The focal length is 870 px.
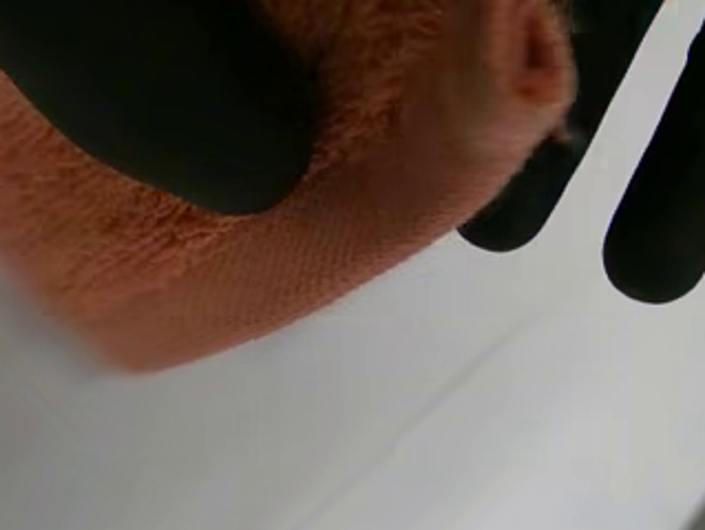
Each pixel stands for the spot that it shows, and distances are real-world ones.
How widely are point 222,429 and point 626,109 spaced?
20.1 centimetres

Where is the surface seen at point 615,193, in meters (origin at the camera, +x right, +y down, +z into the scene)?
(0.098, -0.027, 0.320)

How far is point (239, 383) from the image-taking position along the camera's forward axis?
8.66 inches

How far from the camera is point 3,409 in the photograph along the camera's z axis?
0.620ft

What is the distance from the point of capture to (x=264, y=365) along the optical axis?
0.225 metres

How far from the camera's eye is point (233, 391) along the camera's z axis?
0.219 m

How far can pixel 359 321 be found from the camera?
0.799 ft

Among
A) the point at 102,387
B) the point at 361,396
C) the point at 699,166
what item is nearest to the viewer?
the point at 699,166

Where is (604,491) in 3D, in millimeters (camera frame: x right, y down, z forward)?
(91, 82, 311)

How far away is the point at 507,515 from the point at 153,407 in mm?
130

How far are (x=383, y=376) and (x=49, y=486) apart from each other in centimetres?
9.5

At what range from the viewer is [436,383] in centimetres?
26.1

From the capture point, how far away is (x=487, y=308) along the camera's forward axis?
27.5cm

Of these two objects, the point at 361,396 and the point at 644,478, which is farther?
the point at 644,478

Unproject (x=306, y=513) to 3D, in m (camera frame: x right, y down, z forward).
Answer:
(-0.012, 0.066, 0.232)

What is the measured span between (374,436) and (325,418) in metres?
0.018

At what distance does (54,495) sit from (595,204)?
20.7 cm

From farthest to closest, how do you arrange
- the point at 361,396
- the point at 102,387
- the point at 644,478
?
the point at 644,478 > the point at 361,396 > the point at 102,387

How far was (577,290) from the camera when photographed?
0.304m

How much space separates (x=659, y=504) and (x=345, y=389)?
0.164 metres

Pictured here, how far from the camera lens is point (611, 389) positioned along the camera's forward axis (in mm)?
315

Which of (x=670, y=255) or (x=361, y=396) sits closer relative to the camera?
(x=670, y=255)
